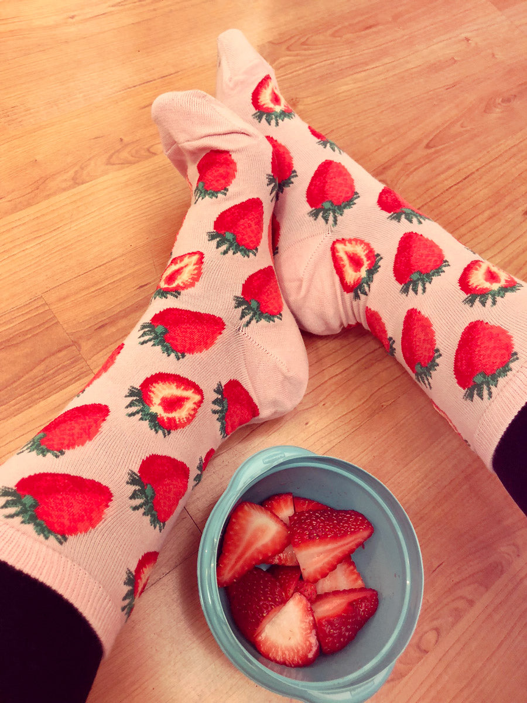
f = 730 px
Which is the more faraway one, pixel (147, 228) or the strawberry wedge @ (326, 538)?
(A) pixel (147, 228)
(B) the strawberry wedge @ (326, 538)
(A) pixel (147, 228)
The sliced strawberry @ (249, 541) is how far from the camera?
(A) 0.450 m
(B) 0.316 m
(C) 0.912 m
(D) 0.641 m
(B) 0.316 m
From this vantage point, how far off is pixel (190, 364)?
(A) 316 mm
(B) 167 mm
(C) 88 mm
(A) 316 mm
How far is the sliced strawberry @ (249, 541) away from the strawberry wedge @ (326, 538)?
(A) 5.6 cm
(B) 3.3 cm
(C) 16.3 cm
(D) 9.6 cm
(B) 3.3 cm
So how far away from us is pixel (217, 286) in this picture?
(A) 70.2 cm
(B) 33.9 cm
(B) 33.9 cm
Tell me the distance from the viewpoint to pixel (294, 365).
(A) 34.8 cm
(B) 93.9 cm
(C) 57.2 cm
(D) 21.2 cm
(A) 34.8 cm
